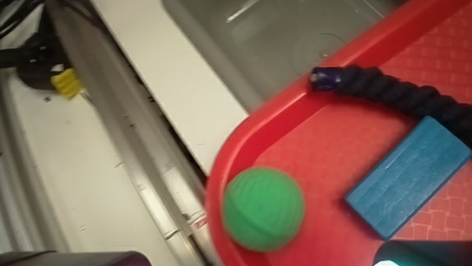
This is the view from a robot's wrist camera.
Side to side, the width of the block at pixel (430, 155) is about 1 inch.
